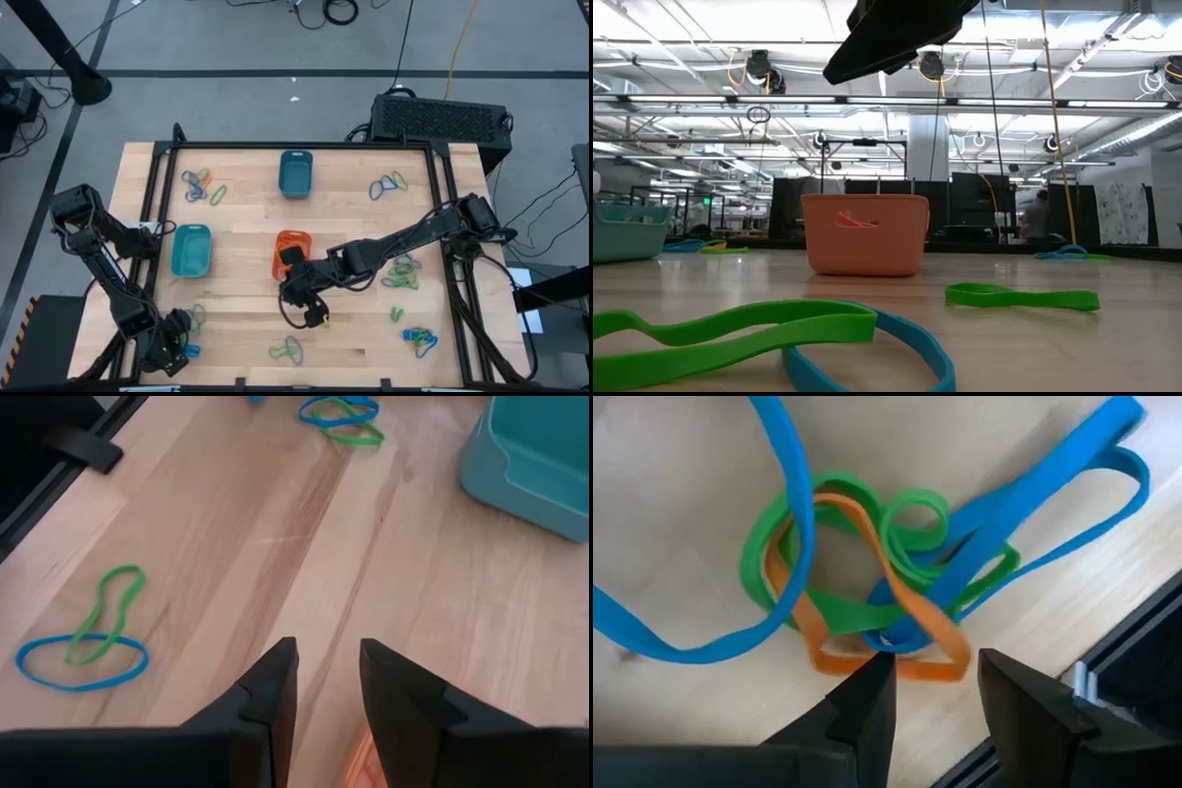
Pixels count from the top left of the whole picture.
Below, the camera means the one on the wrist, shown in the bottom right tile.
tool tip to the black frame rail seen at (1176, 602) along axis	3.8 centimeters.
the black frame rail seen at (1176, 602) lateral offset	9.8 centimeters to the right.
